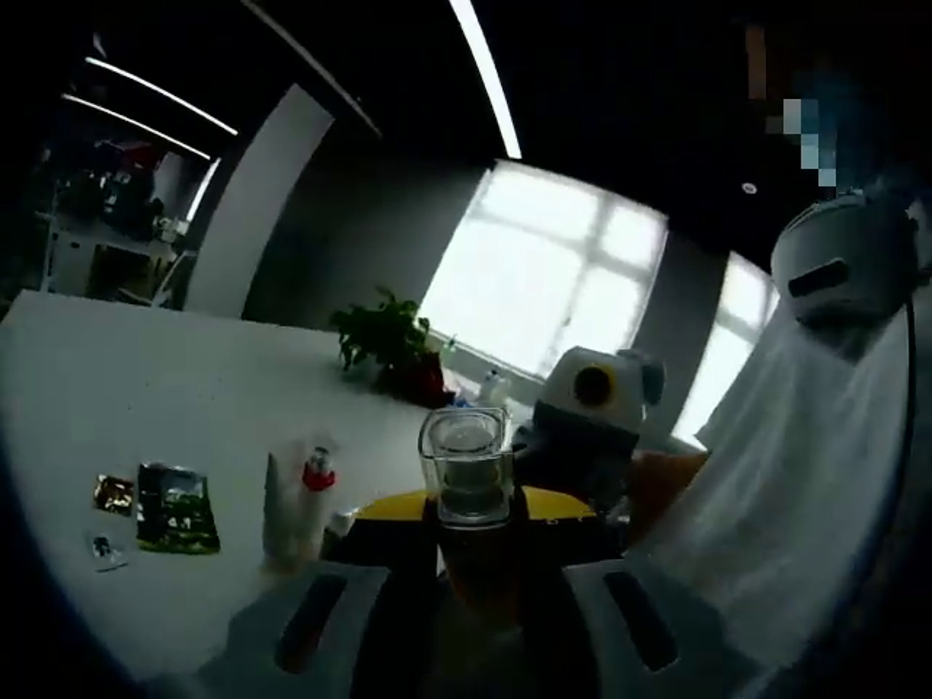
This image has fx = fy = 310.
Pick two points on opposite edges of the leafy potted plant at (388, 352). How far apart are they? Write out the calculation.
Real size ≈ 31.4 cm
Opposite edges: (344, 366), (425, 341)
Size in the image = √((425 - 344)² + (366 - 341)²) = 85 px
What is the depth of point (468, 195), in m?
2.637
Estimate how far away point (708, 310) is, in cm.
205.8
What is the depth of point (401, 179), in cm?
277.0
